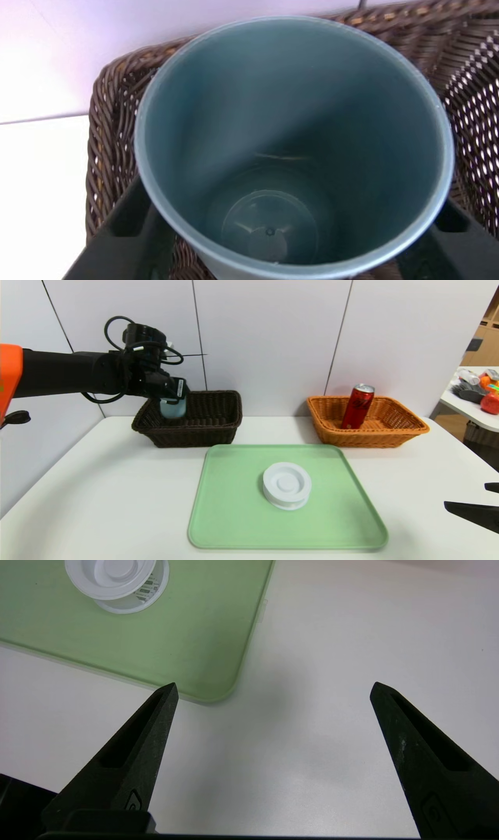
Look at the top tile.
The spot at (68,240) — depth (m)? 0.282
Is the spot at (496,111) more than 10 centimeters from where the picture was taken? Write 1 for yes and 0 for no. 1
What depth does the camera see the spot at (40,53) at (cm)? 23.2
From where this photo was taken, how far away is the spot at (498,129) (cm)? 22.6
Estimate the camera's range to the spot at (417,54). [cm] 23.2
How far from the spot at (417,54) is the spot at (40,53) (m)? 0.281
